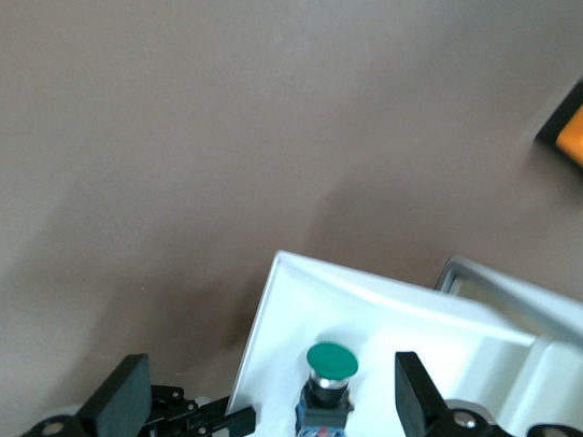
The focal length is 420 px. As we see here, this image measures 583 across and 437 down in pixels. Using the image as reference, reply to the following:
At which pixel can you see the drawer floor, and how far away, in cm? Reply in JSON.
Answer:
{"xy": [406, 325], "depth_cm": 29.9}

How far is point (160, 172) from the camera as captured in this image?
37.8 cm

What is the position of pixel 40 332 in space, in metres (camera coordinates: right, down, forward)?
(-0.242, 0.109, 0.405)

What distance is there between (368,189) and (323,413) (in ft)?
0.650

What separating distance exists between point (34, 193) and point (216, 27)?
0.219m

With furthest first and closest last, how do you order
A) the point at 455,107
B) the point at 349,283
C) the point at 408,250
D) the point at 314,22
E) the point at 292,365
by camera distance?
1. the point at 408,250
2. the point at 455,107
3. the point at 314,22
4. the point at 292,365
5. the point at 349,283

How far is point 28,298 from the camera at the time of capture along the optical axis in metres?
0.397

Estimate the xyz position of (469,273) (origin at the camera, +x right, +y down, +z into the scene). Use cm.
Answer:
(16.0, 5.0, 37.2)

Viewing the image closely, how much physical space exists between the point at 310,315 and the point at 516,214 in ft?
0.828

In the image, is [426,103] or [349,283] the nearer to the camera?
[349,283]

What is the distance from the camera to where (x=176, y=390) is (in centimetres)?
31.7

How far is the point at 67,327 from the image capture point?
0.406 metres

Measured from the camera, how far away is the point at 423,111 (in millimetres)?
379

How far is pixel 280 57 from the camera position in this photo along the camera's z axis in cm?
36.2

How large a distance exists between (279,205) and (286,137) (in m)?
0.063

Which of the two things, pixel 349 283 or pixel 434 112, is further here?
pixel 434 112

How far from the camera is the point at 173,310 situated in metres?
0.407

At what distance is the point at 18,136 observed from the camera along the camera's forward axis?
14.32 inches
